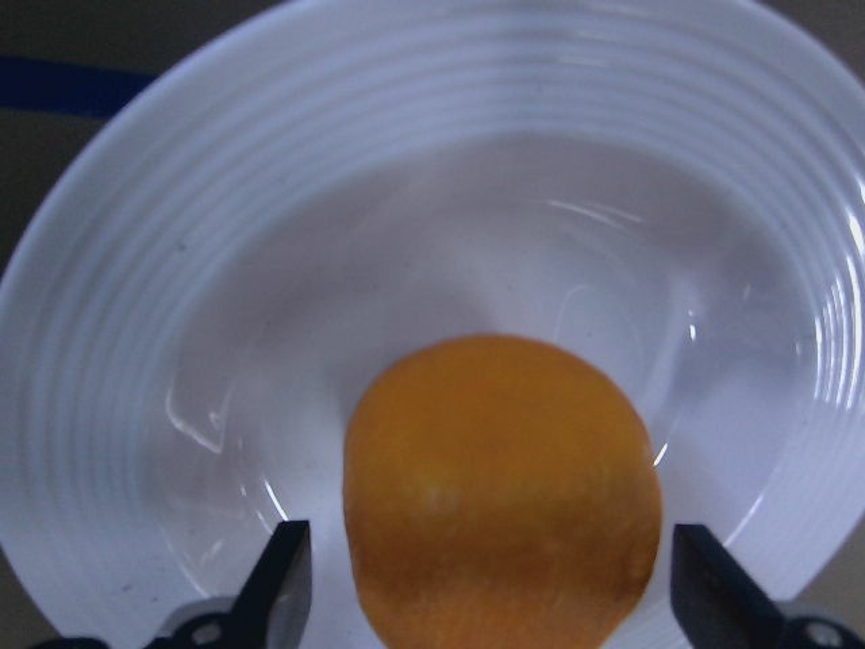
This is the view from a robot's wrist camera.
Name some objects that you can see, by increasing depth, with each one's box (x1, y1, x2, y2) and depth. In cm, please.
1. orange fruit: [343, 335, 661, 649]; 12.4 cm
2. white bowl: [0, 0, 865, 648]; 14.0 cm

